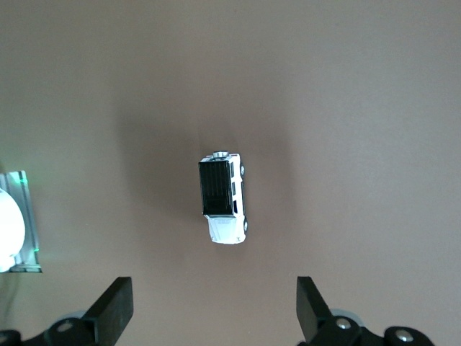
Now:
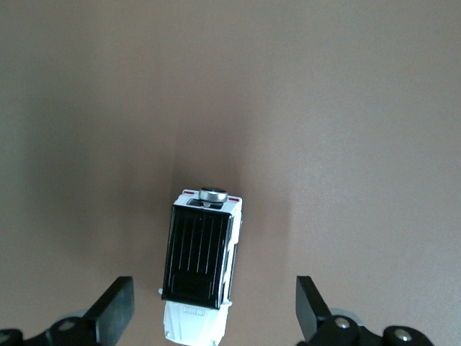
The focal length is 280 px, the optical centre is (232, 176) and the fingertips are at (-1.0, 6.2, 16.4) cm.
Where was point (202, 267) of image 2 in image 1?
[219, 193]
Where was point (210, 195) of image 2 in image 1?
[218, 154]
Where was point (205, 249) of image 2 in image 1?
[219, 182]
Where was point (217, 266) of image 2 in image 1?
[228, 191]
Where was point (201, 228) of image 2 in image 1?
[214, 171]
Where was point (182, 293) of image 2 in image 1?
[212, 208]
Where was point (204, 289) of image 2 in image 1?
[224, 205]
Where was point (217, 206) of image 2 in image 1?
[222, 159]
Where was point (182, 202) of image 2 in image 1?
[204, 160]
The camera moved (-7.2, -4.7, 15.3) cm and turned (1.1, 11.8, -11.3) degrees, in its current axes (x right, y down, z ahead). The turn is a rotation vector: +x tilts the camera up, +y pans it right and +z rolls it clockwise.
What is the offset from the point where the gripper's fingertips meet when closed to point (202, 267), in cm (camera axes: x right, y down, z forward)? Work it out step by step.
Match in image 1: (219, 193)
Lens distortion: small
Corrected for the turn = (219, 193) rotated by (-1.1, -11.8, 11.3) degrees = (156, 190)
Parallax in y = 190 - 267 = -77 px
Pixels from centre = 190 - 176 = 14 px
Depth = (focal length * move down - pixels from centre * move ahead) / parallax = (280 * (-4.7) - 14 * 15.3) / (-77) = (-1316 - 214.2) / (-77) = -1530.2 / (-77) = 19.9 cm
Right of the camera = (x - centre x) * depth / focal length = (202 - 232) * 19.9 / 280 = -2.1 cm
Down from the camera = (y - centre y) * depth / focal length = (267 - 176) * 19.9 / 280 = 6.5 cm
Offset = (right, down, depth) - fingertips = (-2.1, 6.5, 19.9) - (-1.0, 6.2, 16.4) = (-1.1, 0.3, 3.5) cm
Between the fingers? no
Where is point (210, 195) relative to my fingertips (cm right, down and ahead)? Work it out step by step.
Match in image 1: (218, 154)
Lens distortion: small
Corrected for the turn = (218, 154) rotated by (-1.1, -11.8, 11.3) degrees = (163, 151)
Parallax in x = 163 - 210 = -47 px
Pixels from centre = 163 - 232 = -69 px
Depth = (focal length * move right - pixels from centre * move ahead) / parallax = (280 * (-7.2) - (-69) * 15.3) / (-47) = (-2016 - (-1055.7)) / (-47) = -960.3 / (-47) = 20.4 cm
Right of the camera = (x - centre x) * depth / focal length = (210 - 232) * 20.4 / 280 = -1.6 cm
Down from the camera = (y - centre y) * depth / focal length = (195 - 176) * 20.4 / 280 = 1.4 cm
Offset = (right, down, depth) - fingertips = (-1.6, 1.4, 20.4) - (-1.0, 6.2, 16.4) = (-0.6, -4.8, 4.0) cm
Between the fingers? no
